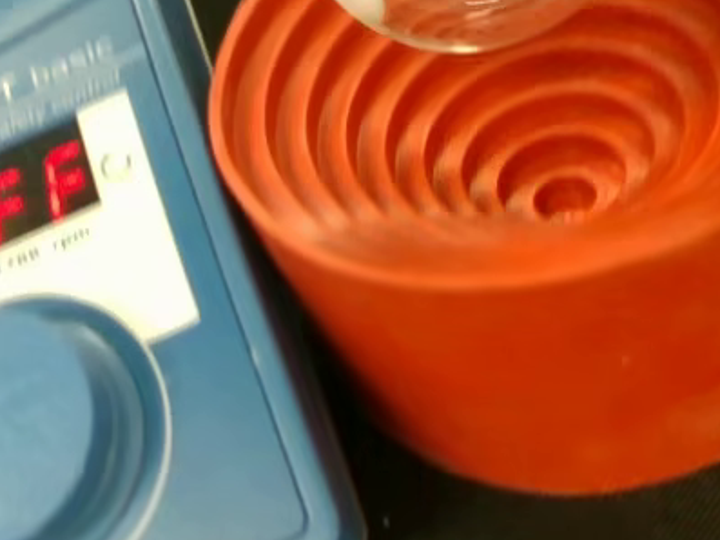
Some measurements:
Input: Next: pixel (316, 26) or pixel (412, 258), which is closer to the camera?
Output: I'd say pixel (412, 258).
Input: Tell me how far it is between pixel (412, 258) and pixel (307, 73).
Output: Approximately 46mm.
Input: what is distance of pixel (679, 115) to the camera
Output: Close to 165mm.
